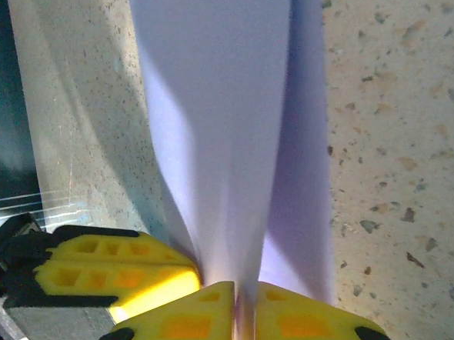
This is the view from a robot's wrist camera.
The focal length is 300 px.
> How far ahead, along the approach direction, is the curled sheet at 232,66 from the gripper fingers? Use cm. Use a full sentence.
Along where the gripper points, the separation between its tips and the curled sheet at 232,66 is 4.3cm.
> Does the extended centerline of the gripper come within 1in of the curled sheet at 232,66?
no
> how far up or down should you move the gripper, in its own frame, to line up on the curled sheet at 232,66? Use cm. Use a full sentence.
The gripper's vertical error to the curled sheet at 232,66, expressed in its own frame, is 6.3cm up.
